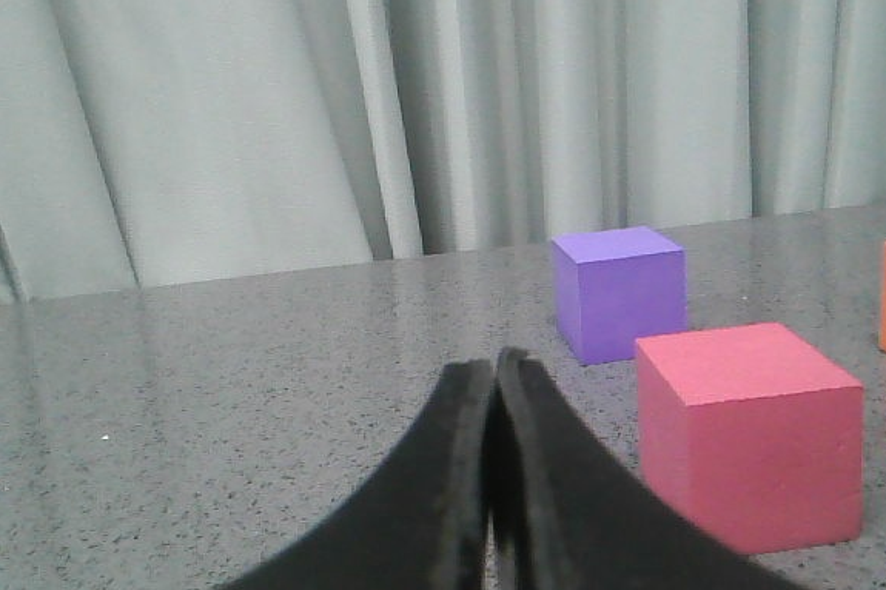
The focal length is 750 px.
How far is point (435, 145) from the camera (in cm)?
67.3
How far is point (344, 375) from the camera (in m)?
0.44
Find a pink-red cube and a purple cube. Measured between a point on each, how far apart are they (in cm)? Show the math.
Pink-red cube: at (748, 419), depth ≈ 24.7 cm
Purple cube: at (621, 276), depth ≈ 41.0 cm
Gap in the image plane ≈ 4.0 cm
Depth gap = 41.0 - 24.7 = 16.3 cm
Distance = √(gap in the image plane² + depth gap²) = √(4.0² + 16.3²) = 16.8 cm
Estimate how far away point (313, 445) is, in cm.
35.8
